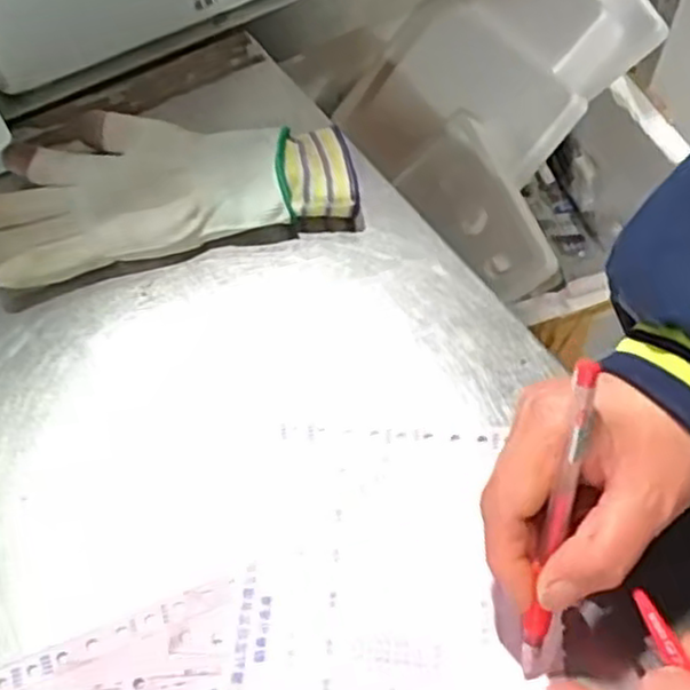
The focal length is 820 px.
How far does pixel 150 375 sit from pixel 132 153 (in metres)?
0.13

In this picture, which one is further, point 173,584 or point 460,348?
point 460,348

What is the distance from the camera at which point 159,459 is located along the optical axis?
0.40 meters

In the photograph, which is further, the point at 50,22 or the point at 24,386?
the point at 50,22

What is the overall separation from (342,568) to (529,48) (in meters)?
0.62

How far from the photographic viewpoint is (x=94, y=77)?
53.3 cm

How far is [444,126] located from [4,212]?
492 millimetres

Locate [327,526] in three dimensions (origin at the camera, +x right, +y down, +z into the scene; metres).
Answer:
(-0.008, 0.082, 0.371)

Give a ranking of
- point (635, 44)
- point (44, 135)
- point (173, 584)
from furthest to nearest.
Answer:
1. point (635, 44)
2. point (44, 135)
3. point (173, 584)

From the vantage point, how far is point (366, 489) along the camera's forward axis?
382 mm

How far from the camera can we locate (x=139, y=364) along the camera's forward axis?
1.400 feet

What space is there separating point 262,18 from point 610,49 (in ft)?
1.37

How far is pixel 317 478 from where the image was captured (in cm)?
38.3

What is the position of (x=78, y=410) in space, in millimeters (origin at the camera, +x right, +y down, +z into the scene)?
(-134, 33, 413)

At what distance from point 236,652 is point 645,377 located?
0.20 m

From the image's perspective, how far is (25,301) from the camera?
1.432ft

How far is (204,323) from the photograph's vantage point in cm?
43.4

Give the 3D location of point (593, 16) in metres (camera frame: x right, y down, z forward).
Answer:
(0.244, -0.322, 0.803)

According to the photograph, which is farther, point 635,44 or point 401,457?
point 635,44

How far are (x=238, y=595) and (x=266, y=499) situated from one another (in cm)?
4.5

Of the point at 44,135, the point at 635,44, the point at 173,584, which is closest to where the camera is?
the point at 173,584

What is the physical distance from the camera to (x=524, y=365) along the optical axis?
41.9cm

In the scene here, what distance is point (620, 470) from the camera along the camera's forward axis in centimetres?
30.6
